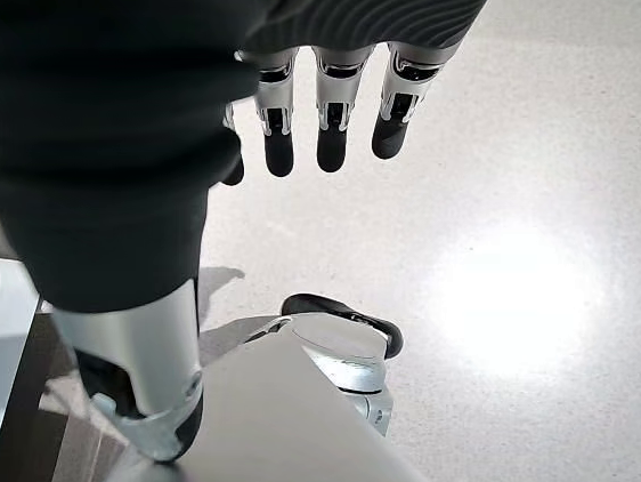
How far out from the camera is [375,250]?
0.658 meters

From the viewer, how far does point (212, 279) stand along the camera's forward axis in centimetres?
68.7

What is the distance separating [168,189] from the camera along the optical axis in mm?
53

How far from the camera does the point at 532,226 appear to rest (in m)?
0.630

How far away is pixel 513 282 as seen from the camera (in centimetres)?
61.1

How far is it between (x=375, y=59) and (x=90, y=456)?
96.0cm

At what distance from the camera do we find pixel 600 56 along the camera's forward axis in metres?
0.678

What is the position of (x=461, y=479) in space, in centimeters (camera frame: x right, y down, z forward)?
(22.3, 37.9, 55.9)

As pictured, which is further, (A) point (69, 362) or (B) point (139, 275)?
(A) point (69, 362)

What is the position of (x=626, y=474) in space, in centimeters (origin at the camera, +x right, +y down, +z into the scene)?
(46.3, 35.3, 53.1)

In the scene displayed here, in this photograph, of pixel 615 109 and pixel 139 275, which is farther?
pixel 615 109

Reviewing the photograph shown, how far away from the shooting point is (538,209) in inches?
25.02

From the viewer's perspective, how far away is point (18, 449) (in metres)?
0.617

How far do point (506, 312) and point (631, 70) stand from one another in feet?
1.672

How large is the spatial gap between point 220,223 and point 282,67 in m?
0.615

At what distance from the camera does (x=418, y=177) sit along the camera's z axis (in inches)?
26.71

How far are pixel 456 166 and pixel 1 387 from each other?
0.833 meters

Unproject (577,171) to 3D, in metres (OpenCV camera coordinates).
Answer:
(0.457, -0.122, 0.644)

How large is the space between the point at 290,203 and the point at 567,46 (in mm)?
609

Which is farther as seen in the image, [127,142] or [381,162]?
[381,162]

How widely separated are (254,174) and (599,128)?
2.126 ft
